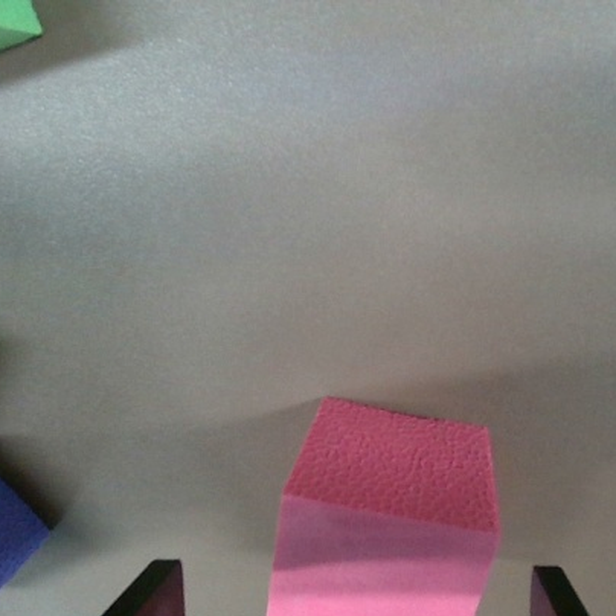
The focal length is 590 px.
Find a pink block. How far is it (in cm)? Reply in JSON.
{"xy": [388, 519], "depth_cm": 16.0}
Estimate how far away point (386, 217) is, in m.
0.184
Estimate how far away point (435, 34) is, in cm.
16.2
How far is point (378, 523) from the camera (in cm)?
16.1
